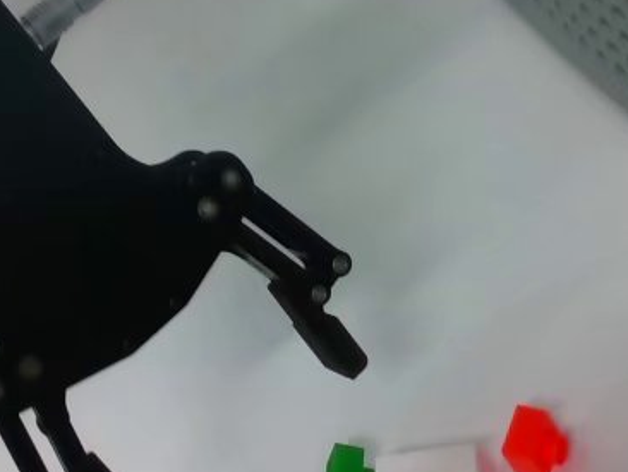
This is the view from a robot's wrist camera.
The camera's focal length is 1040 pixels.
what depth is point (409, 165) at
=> The picture puts point (409, 165) at a depth of 39.8 centimeters.
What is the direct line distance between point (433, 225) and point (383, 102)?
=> The straight-line distance between point (433, 225) and point (383, 102) is 7.4 centimeters.
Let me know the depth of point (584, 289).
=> Point (584, 289) appears at a camera distance of 33.2 centimeters.
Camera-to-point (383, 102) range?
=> In this image, the depth of point (383, 102) is roughly 42.6 centimeters.
